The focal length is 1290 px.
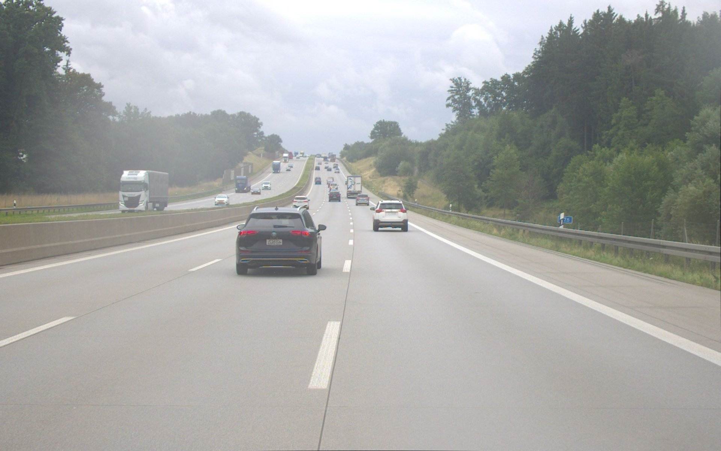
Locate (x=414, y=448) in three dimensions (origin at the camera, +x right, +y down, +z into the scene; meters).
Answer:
(0.36, 1.43, 8.13)

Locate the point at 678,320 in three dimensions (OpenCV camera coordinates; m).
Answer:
(4.32, 1.33, 17.35)

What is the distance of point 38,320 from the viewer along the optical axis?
1672 cm

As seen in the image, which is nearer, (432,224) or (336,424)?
(336,424)

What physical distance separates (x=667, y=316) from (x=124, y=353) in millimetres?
8372

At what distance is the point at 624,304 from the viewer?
19820 millimetres

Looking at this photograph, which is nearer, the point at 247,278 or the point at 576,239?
the point at 247,278

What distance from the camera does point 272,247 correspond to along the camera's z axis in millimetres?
24666

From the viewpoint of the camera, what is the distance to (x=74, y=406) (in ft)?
31.8

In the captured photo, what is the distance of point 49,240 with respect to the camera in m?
35.1

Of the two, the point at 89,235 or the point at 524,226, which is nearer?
the point at 89,235

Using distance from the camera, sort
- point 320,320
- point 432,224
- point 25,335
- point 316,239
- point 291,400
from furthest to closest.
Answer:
point 432,224 > point 316,239 > point 320,320 > point 25,335 > point 291,400

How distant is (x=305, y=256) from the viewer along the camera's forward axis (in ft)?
80.2

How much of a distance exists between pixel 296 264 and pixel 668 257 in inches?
468

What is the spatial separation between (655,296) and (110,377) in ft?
41.5

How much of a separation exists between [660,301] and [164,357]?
10.5 meters

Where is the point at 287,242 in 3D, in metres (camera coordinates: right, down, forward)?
(-1.35, 0.41, 24.65)

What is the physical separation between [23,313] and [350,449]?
10.4 metres

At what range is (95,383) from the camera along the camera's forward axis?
10.8m

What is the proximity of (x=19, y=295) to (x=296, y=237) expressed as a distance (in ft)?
19.0

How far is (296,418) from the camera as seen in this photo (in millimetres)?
9210

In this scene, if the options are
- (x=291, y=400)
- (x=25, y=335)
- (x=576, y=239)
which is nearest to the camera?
(x=291, y=400)

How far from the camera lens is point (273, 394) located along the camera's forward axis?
10324mm
